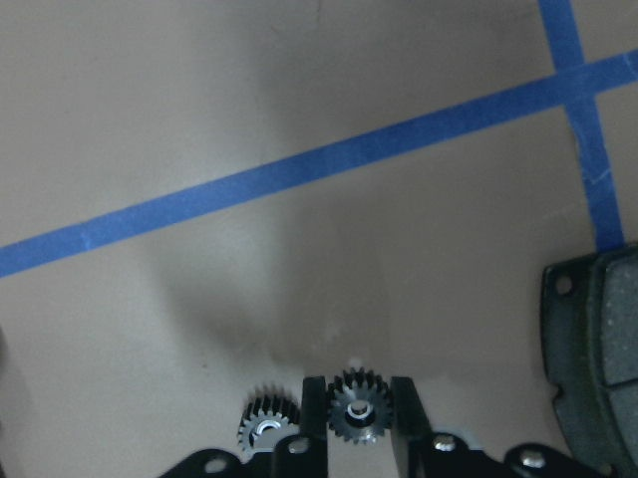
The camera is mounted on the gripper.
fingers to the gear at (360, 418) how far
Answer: About 1.0 cm.
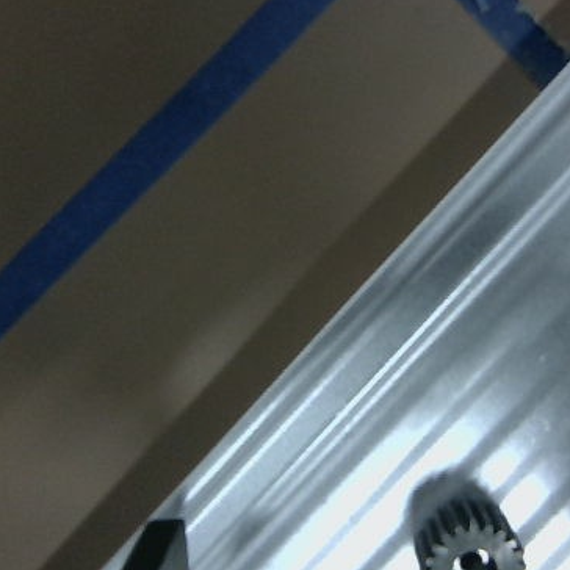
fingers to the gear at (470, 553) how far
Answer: About 1.7 cm.
